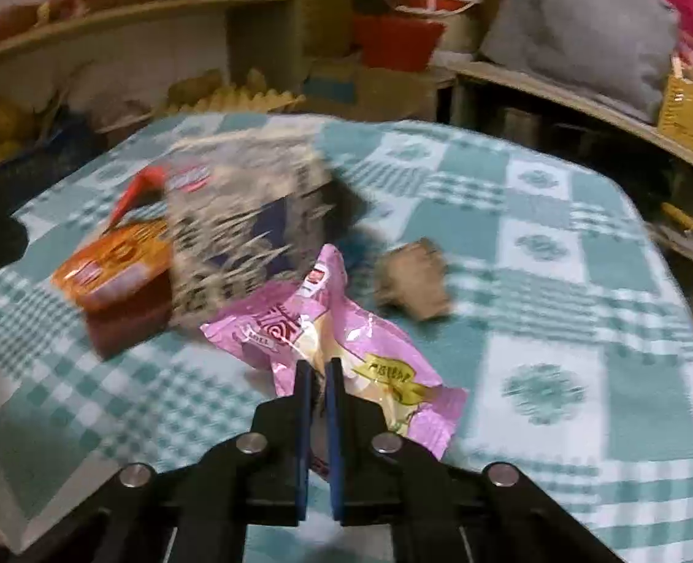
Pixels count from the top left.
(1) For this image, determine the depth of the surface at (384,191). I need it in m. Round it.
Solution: Close to 0.35 metres.
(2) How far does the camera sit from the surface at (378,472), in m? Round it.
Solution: 0.08 metres from the camera.
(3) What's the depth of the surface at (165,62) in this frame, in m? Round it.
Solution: It's 0.74 metres away.
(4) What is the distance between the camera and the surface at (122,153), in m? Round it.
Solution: About 0.44 metres.
